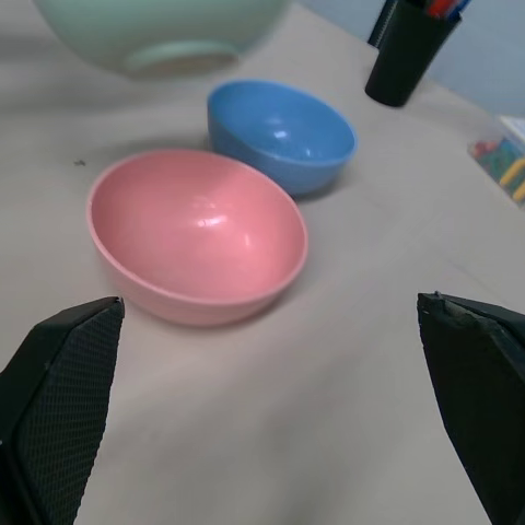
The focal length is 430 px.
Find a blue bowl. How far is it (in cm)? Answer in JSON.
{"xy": [280, 135], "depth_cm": 42.2}
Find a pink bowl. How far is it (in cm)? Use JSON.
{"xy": [198, 236], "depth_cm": 31.7}
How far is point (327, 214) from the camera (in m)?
0.382
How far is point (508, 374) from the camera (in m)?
0.067
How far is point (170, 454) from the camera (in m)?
0.214
